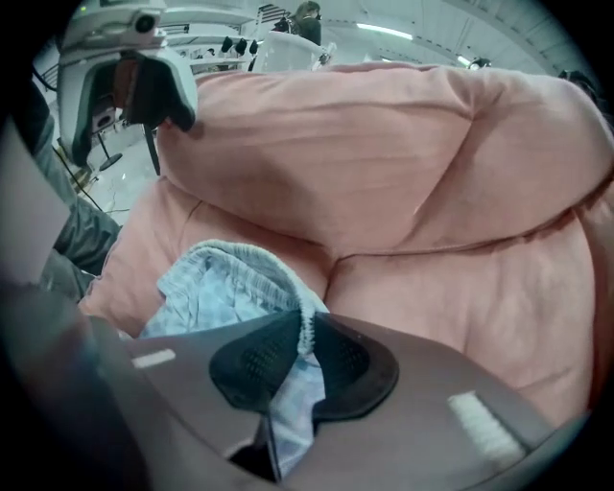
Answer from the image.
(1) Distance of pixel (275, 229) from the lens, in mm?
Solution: 173 mm
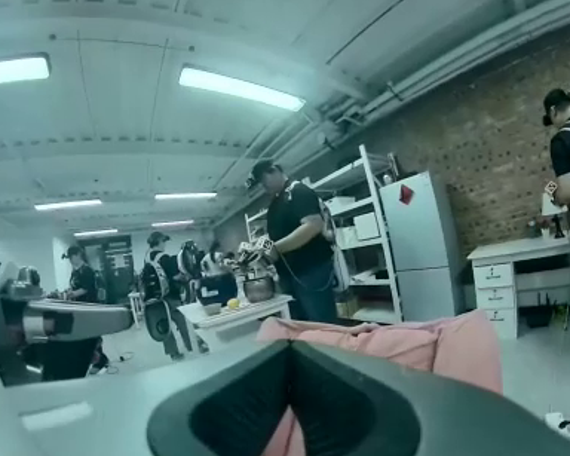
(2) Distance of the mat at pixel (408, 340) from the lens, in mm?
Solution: 448 mm
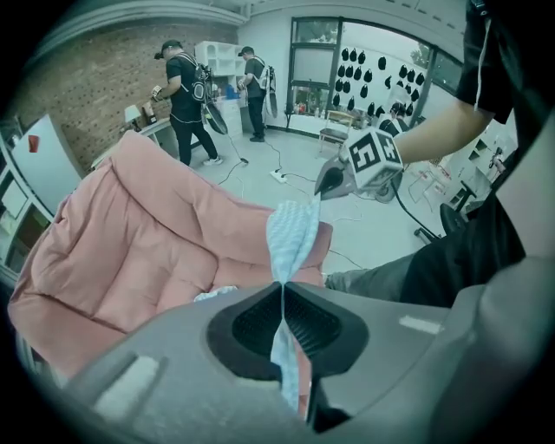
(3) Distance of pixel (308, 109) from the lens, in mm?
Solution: 2326 mm
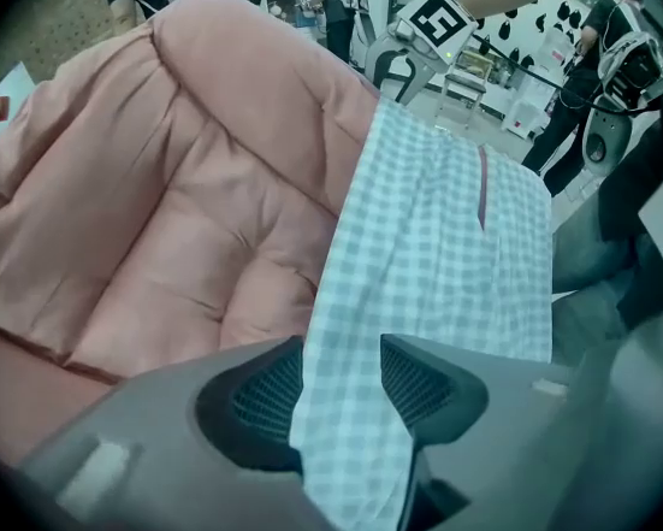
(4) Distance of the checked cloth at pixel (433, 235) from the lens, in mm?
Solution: 187 mm
